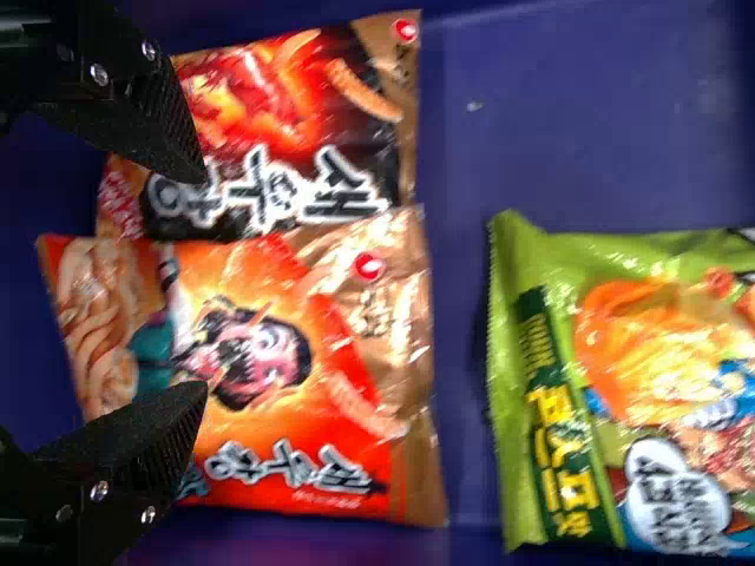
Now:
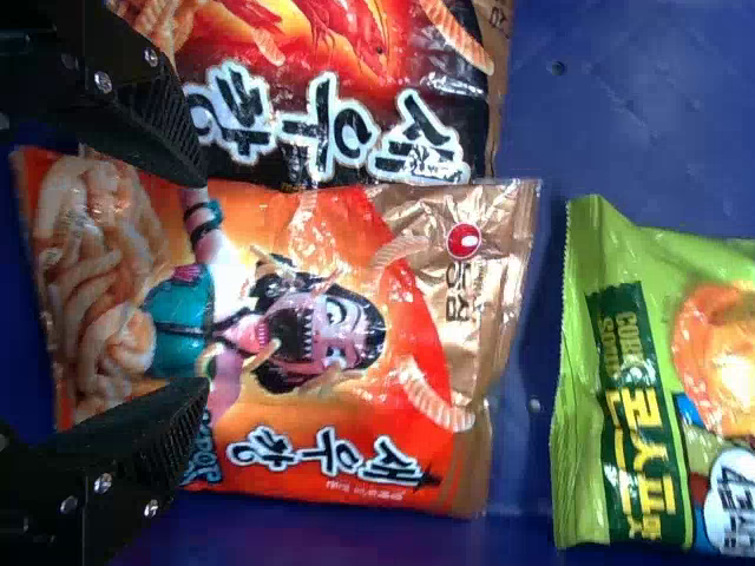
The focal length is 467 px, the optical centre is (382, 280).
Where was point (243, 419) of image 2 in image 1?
[213, 435]
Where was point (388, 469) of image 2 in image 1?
[338, 478]
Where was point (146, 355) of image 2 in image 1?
[132, 386]
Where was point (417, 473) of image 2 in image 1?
[362, 480]
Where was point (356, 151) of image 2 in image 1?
[288, 204]
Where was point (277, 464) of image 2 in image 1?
[249, 477]
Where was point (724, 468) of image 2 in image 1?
[641, 459]
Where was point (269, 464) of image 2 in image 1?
[242, 477]
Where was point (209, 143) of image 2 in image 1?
[177, 215]
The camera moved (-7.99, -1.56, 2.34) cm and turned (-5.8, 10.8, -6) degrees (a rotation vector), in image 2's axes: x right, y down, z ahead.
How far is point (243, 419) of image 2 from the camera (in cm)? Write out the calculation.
In image 1: (213, 435)
Lens distortion: small
Corrected for the turn = (213, 435) rotated by (5.8, -10.8, 6) degrees = (97, 372)
Disparity in x = 97 − 243 = -146 px
Pixels from centre = 97 − 382 = -285 px
Depth = (focal length × move right − pixels from centre × move ahead) ÷ disparity = (467 × (-7.99) − (-285) × 2.34) ÷ (-146) = (-3731.33 − (-666.9)) ÷ (-146) = -3064.43 ÷ (-146) = 21.0 cm
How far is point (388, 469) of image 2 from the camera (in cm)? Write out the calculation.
In image 1: (338, 478)
Lens distortion: small
Corrected for the turn = (338, 478) rotated by (5.8, -10.8, 6) degrees = (231, 421)
Disparity in x = 231 − 388 = -157 px
Pixels from centre = 231 − 382 = -151 px
Depth = (focal length × move right − pixels from centre × move ahead) ÷ disparity = (467 × (-7.99) − (-151) × 2.34) ÷ (-157) = (-3731.33 − (-353.34)) ÷ (-157) = -3377.99 ÷ (-157) = 21.5 cm
